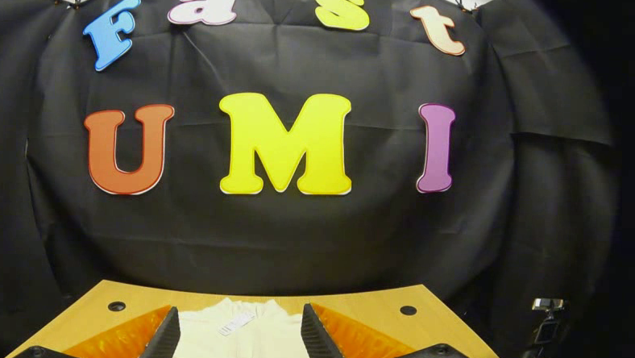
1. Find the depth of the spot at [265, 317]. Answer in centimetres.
~54.5 cm
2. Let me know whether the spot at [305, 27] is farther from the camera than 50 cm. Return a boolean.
True
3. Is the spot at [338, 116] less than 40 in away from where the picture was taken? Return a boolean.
True
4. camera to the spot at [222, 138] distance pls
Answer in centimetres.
~61.3 cm
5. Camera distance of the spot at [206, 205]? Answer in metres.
~0.622 m
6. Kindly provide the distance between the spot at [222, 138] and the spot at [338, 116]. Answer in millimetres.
~304 mm
